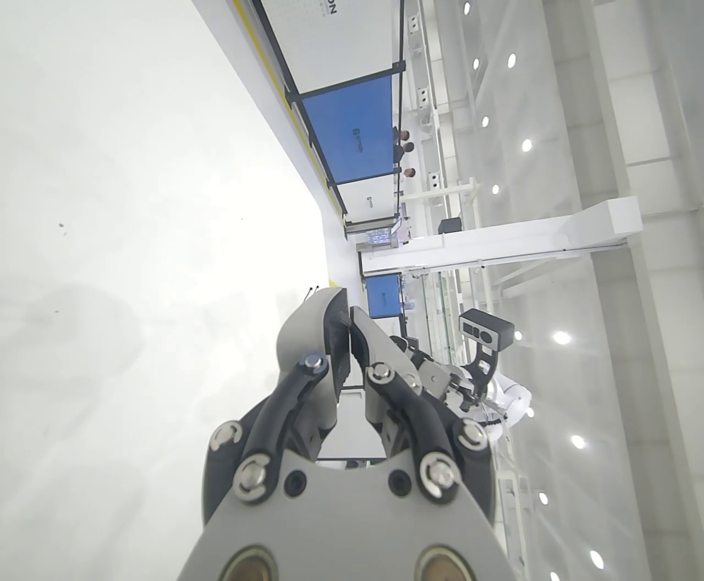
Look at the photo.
| the surface at (112, 173) depth | 0.17 meters |
| line length the surface at (389, 54) to the surface at (112, 173) | 2.13 meters |
| the surface at (340, 104) range from camera | 1.90 meters |
| viewer distance to the surface at (105, 316) | 0.16 meters |
| distance from camera to the surface at (393, 153) | 2.36 meters |
| the surface at (389, 54) depth value | 1.58 meters |
| straight-line distance the surface at (393, 153) to the surface at (78, 538) | 2.79 meters |
| closer to viewer the surface at (78, 538) vs the surface at (522, 254) | The surface at (78, 538) |
